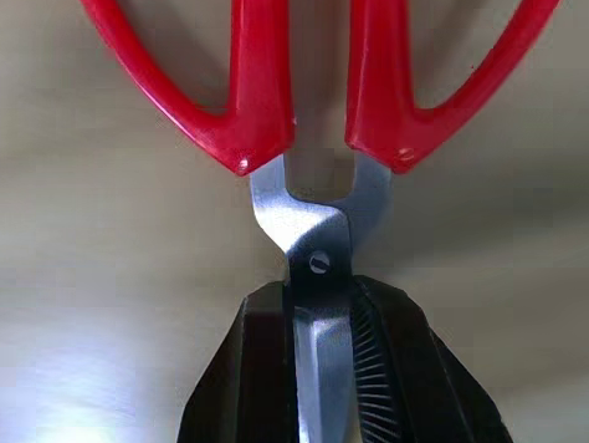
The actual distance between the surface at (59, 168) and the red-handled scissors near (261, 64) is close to 45 mm.
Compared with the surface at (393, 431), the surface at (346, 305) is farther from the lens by 32 mm.
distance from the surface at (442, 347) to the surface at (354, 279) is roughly 22 mm
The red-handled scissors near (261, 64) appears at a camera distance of 78 mm.
